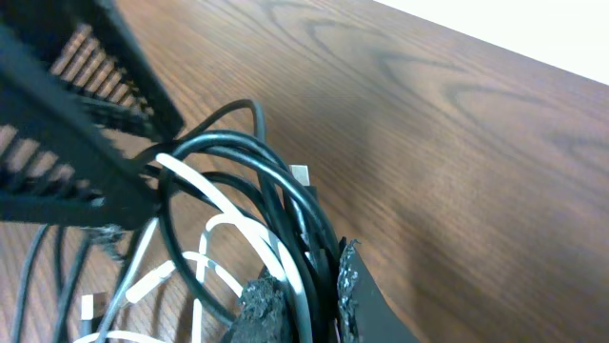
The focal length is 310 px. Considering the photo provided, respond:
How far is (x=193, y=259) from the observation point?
9.36 inches

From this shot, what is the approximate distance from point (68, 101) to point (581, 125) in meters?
0.379

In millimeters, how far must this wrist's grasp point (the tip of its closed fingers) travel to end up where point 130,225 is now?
57

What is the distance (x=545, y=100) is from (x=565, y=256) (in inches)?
6.52

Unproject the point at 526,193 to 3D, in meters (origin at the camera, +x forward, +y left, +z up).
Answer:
(0.248, -0.182, -0.019)

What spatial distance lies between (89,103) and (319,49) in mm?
293

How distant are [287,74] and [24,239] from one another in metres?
0.293

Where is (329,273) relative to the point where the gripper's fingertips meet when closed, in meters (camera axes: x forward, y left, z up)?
(-0.008, -0.008, 0.006)

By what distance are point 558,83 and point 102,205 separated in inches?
16.05

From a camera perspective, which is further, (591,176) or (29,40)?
(591,176)

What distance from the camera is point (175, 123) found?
0.494 feet

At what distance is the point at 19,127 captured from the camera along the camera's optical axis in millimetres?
68

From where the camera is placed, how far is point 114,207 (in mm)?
91

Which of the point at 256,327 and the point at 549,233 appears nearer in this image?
the point at 256,327

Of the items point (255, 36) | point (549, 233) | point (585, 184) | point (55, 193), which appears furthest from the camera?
point (255, 36)

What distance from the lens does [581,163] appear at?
0.260 meters

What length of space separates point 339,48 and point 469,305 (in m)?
0.302

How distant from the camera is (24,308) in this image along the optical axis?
0.745ft

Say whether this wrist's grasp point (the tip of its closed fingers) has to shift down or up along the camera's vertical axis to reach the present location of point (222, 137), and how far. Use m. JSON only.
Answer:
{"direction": "up", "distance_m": 0.045}

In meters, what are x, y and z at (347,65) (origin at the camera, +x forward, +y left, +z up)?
(0.356, -0.053, 0.121)

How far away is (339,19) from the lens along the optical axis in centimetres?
41.2

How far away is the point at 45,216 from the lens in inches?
3.34

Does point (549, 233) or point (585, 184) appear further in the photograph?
point (585, 184)

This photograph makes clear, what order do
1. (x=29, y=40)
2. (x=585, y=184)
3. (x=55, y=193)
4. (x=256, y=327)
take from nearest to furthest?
(x=256, y=327) → (x=55, y=193) → (x=29, y=40) → (x=585, y=184)

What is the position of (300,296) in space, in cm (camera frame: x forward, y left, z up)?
(7.5, 0.0, -3.1)

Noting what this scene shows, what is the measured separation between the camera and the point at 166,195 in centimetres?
10.4

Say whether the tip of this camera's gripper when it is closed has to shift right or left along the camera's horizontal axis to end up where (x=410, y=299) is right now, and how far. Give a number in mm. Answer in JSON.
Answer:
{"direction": "right", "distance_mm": 75}
